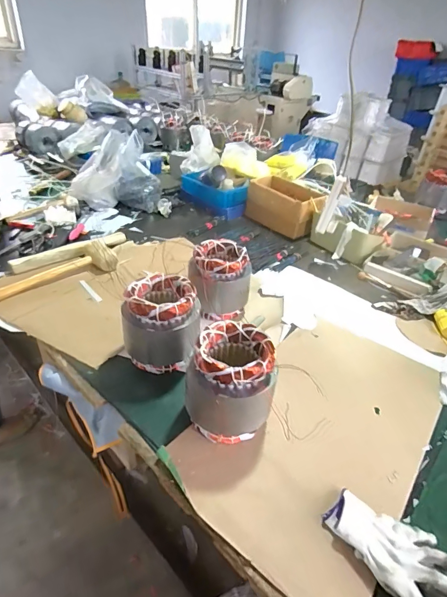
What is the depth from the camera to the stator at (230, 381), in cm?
63.2
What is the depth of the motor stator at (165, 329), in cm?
74.7
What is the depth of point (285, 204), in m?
1.289
